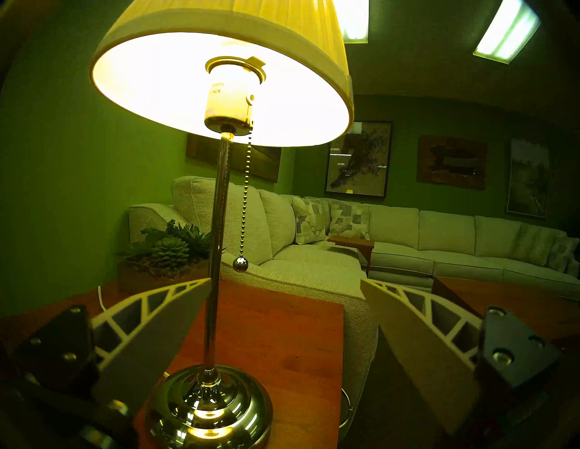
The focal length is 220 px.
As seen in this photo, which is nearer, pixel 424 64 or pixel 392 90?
pixel 424 64

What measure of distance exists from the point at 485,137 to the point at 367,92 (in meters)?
1.625

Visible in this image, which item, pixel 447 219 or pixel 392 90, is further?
pixel 392 90

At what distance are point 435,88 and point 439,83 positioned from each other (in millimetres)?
104

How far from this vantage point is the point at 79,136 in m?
0.600

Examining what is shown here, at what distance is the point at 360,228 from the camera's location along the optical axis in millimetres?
2347

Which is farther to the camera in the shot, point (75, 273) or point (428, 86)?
point (428, 86)

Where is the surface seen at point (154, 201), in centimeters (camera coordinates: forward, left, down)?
(96.0, 60.0, -9.7)

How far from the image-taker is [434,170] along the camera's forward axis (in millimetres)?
2556

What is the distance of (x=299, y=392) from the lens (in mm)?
285

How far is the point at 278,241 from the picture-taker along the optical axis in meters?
1.607

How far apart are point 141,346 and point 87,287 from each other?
947mm

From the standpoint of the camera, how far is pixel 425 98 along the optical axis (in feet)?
8.310

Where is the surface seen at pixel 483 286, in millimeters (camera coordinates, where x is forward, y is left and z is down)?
(1240, -1297, 420)

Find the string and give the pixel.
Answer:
(245, 200)

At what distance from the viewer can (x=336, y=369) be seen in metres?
0.338

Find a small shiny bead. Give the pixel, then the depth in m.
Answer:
(240, 266), 0.198 m

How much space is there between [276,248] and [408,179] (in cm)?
207.4

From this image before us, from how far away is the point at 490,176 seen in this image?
2.335 meters
